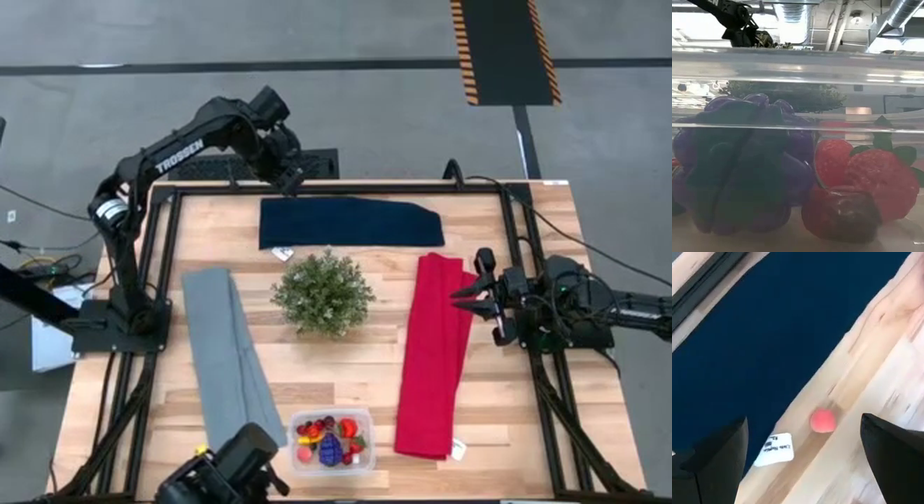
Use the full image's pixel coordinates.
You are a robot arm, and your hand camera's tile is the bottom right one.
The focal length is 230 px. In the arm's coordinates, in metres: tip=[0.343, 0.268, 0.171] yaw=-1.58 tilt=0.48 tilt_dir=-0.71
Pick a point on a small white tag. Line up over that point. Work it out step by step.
Small white tag: at (776, 448)
Spot straight below the gripper: (744, 403)
Gap right in the image ≈ 0.041 m
Gap up in the image ≈ -0.057 m
Image right, in the arm's axes = (cos(yaw), sin(yaw)) = (cos(-1.58), sin(-1.58)) = (-0.009, -1.000)
Image up, in the arm's axes = (-sin(yaw), cos(yaw)) = (1.000, -0.009)
Move = gap right × image right + gap up × image up = 0.041 × (-0.009, -1.000) + (-0.057) × (1.000, -0.009) = (-0.057, -0.040) m
Target = tip + move = (0.343, 0.268) + (-0.057, -0.040) = (0.286, 0.228) m
Distance to move = √((-0.057)² + (-0.040)²) = 0.070 m
Already lined up (within 0.02 m)? 0.070 ≥ 0.02, so no
